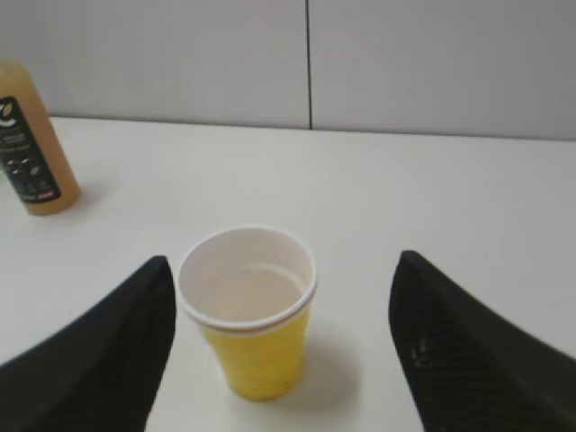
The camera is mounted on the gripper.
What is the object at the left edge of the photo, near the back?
A brown upright object with a dark panel
How far does the spot at pixel <562, 90> lie from the point of view of this shot in mm?
415
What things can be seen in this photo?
Yellow object with white round top, brown and black object, white surface, grey wall, black gripper fingers
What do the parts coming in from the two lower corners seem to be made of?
Black plastic or rubber
What's the distance between the cup at <253, 311> and the spot at pixel <191, 79> in mm?
331
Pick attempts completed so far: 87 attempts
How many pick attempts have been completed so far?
87 pick attempts have been completed so far.
